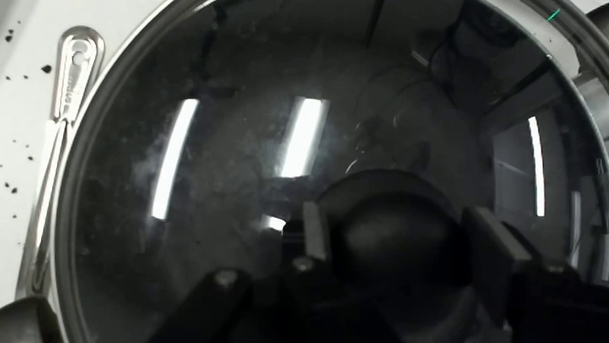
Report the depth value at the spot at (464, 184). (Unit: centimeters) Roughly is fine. Approx. 22 cm
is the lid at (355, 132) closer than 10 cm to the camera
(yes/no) No
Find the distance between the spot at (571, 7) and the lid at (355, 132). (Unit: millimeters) Approx. 104 mm
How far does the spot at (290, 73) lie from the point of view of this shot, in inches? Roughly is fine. Approx. 9 in
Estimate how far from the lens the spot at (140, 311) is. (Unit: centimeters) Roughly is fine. Approx. 21 cm
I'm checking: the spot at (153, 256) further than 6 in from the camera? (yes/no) Yes
